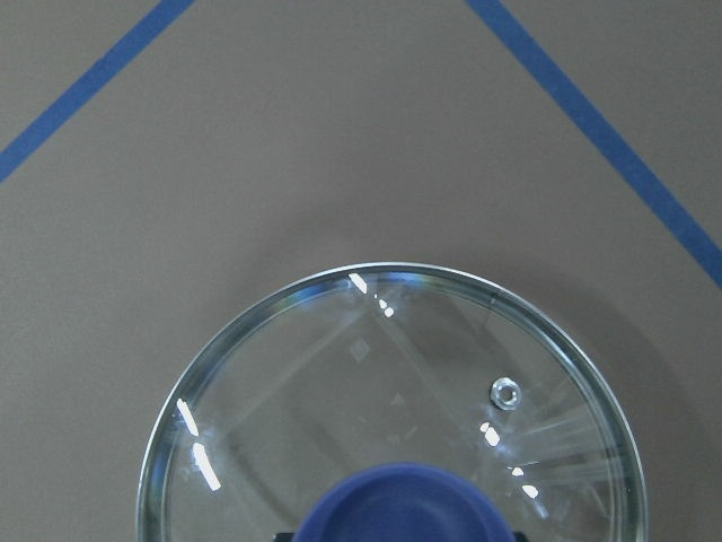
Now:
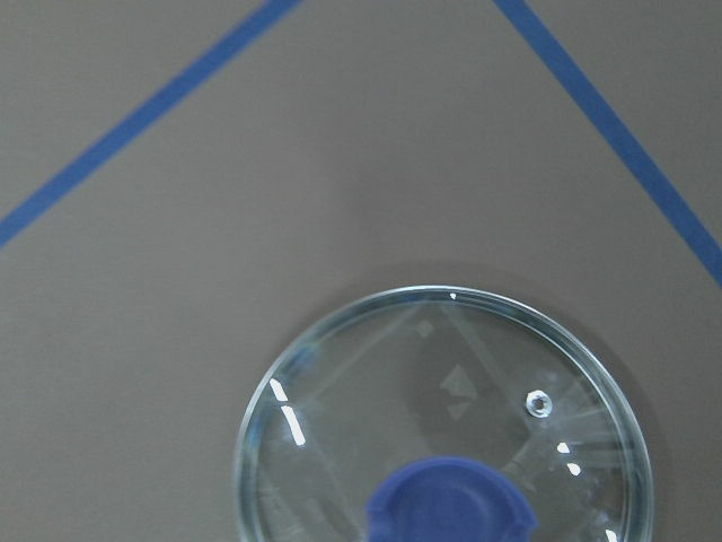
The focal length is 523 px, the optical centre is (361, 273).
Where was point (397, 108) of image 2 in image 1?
[324, 75]
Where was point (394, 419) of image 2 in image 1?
[343, 402]
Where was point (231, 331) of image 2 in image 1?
[169, 322]
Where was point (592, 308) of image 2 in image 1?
[543, 272]
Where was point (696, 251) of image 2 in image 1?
[649, 203]
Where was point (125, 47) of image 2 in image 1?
[36, 32]
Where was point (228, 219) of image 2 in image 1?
[156, 205]
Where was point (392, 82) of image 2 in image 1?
[316, 48]
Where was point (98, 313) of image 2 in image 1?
[31, 313]
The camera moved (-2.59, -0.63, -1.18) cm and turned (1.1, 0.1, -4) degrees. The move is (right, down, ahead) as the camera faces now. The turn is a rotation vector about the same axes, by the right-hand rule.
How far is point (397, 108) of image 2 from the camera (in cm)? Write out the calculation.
In image 1: (324, 75)
Lens distortion: small
Corrected for the turn = (324, 75) rotated by (-1.1, -0.1, 4) degrees = (337, 84)
Disparity in x = 337 − 397 = -60 px
Pixels from centre = 337 − 361 = -24 px
Depth = (focal length × move right − pixels from centre × move ahead) / disparity = (523 × (-2.59) − (-24) × (-1.18)) / (-60) = (-1354.57 − 28.32) / (-60) = -1382.89 / (-60) = 23.0 cm
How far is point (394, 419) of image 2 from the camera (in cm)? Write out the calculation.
In image 1: (343, 402)
Lens distortion: small
Corrected for the turn = (343, 402) rotated by (-1.1, -0.1, 4) degrees = (333, 411)
Disparity in x = 333 − 394 = -61 px
Pixels from centre = 333 − 361 = -28 px
Depth = (focal length × move right − pixels from centre × move ahead) / disparity = (523 × (-2.59) − (-28) × (-1.18)) / (-61) = (-1354.57 − 33.04) / (-61) = -1387.61 / (-61) = 22.7 cm
